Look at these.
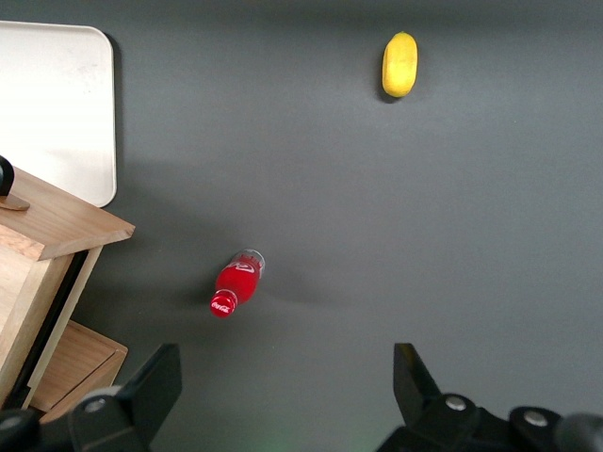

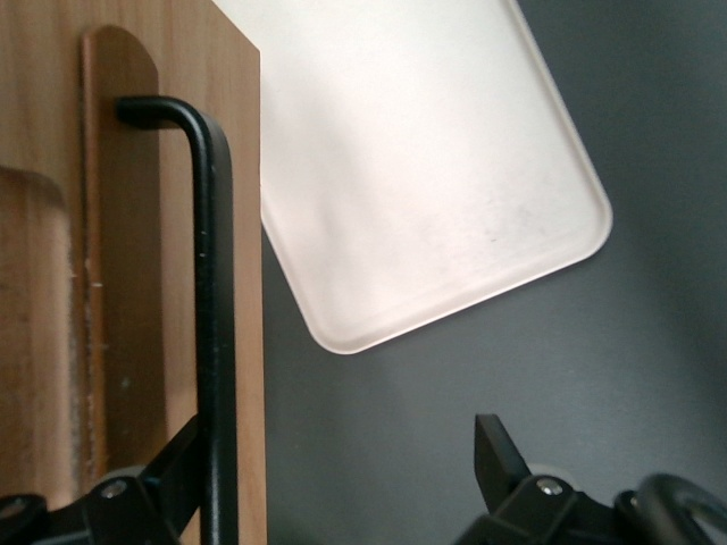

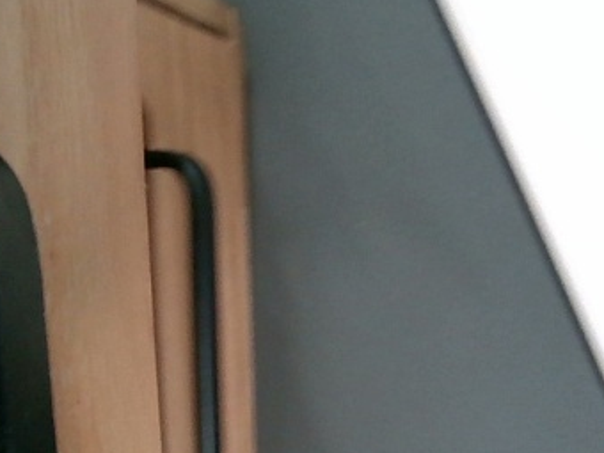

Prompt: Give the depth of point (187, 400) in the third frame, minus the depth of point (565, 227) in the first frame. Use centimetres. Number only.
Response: -31.4

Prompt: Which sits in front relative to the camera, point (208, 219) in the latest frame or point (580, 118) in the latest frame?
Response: point (208, 219) in the latest frame

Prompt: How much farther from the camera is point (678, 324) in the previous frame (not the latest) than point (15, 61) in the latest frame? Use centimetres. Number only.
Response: 18.2

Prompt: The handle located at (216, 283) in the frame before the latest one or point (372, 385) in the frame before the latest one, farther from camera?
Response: point (372, 385) in the frame before the latest one

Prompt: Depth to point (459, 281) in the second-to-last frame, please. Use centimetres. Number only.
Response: 38.6

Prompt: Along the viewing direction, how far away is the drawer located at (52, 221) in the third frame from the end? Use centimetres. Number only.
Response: 32.0

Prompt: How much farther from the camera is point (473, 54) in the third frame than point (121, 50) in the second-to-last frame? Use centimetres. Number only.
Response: 22.1

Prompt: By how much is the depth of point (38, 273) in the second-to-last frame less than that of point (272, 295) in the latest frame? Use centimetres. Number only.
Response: 28.1

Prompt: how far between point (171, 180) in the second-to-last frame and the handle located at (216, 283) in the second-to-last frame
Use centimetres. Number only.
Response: 5.9

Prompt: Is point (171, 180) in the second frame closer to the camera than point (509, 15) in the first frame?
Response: yep

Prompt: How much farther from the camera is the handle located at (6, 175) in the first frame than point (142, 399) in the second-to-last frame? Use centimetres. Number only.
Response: 16.0

